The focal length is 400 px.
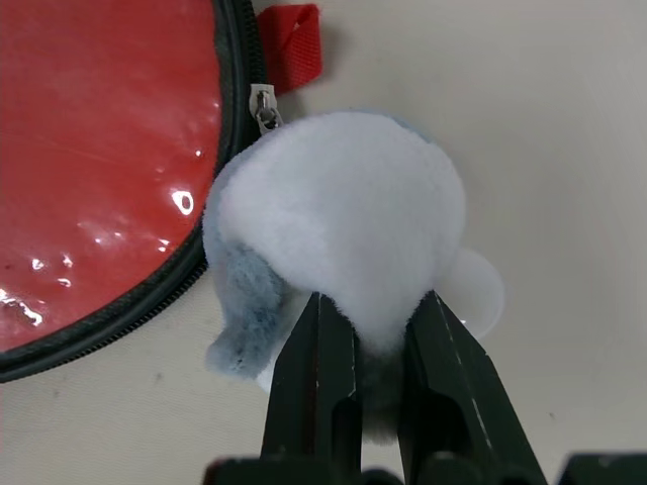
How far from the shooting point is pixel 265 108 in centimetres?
12.8

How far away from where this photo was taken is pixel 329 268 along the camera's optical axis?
74mm

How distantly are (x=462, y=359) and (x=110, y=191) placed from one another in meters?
0.12

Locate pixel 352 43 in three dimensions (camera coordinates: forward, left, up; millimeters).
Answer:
(153, -13, 77)

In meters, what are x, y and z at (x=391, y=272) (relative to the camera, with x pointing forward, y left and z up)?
(0.072, -0.013, -0.005)

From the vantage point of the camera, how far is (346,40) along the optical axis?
0.501ft

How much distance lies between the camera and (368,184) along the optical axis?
0.08 meters

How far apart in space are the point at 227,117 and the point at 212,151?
0.038 feet

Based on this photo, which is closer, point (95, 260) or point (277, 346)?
point (277, 346)

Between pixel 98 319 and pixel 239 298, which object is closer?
pixel 239 298

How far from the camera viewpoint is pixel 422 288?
7.3 cm

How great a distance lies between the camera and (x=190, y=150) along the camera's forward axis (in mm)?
130

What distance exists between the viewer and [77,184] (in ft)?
0.42

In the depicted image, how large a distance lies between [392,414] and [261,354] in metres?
0.03

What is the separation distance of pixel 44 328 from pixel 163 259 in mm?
47

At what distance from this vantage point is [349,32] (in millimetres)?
153

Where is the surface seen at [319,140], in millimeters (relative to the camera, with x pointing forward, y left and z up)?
(80, 0, 20)

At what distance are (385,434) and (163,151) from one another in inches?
4.22

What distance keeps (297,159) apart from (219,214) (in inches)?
0.88

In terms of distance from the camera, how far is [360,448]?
64 mm
